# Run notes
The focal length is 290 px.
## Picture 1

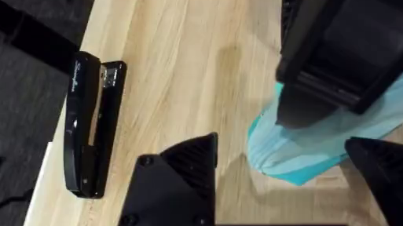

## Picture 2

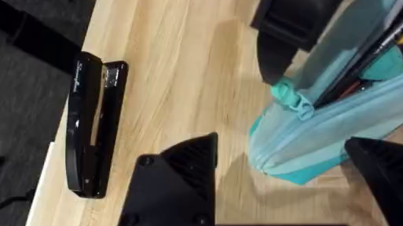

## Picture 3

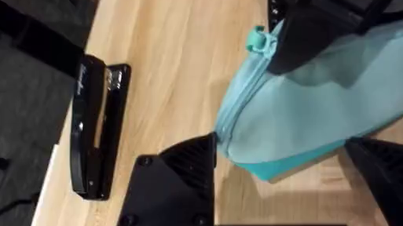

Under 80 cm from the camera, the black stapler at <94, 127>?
yes

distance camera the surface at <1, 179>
From the viewpoint of this photo, the surface at <1, 179> is 181.4 cm away.

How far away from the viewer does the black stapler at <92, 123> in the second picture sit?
From the lens, the black stapler at <92, 123> in the second picture is about 36.1 cm away.

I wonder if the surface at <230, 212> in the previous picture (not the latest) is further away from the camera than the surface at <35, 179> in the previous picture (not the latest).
no

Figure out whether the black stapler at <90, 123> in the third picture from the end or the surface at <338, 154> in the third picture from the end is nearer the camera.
Between the surface at <338, 154> in the third picture from the end and the black stapler at <90, 123> in the third picture from the end, the one more in the foreground is the surface at <338, 154> in the third picture from the end.

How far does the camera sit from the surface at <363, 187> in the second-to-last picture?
The z-distance from the camera to the surface at <363, 187> in the second-to-last picture is 24.4 cm.

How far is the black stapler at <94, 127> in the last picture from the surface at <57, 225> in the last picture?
The 3D distance between the black stapler at <94, 127> in the last picture and the surface at <57, 225> in the last picture comes to 14.7 cm.

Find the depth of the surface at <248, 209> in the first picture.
The estimated depth of the surface at <248, 209> in the first picture from the camera is 27.9 cm.

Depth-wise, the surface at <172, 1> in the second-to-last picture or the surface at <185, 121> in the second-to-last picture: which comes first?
Of the surface at <172, 1> in the second-to-last picture and the surface at <185, 121> in the second-to-last picture, the camera is closer to the surface at <185, 121> in the second-to-last picture.

